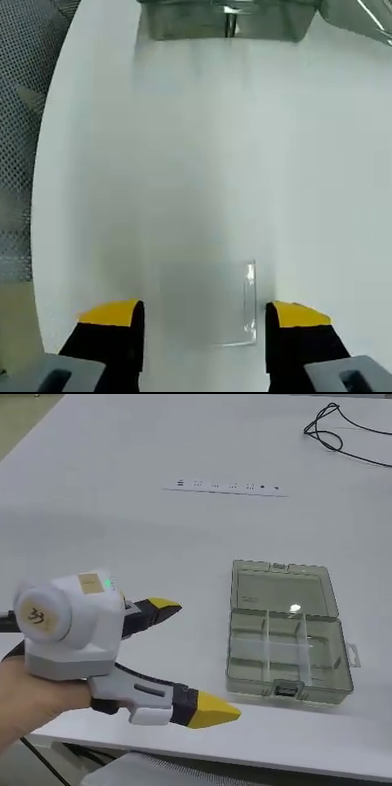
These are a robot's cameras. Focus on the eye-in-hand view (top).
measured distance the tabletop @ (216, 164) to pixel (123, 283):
8 centimetres.
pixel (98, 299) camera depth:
13 centimetres.
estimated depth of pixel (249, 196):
13 centimetres.
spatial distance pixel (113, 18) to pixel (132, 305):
21 centimetres.
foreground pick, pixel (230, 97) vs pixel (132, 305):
Pixel (132, 305).
